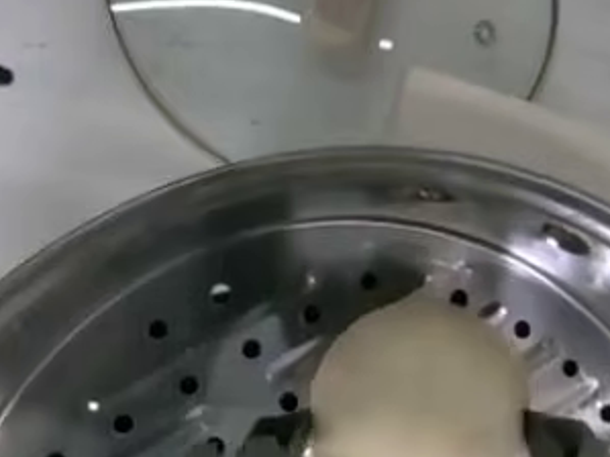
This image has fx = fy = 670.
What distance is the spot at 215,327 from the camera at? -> approximately 0.250 m
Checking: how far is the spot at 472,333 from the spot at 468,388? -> approximately 0.019 m
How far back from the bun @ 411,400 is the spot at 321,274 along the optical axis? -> approximately 0.040 m
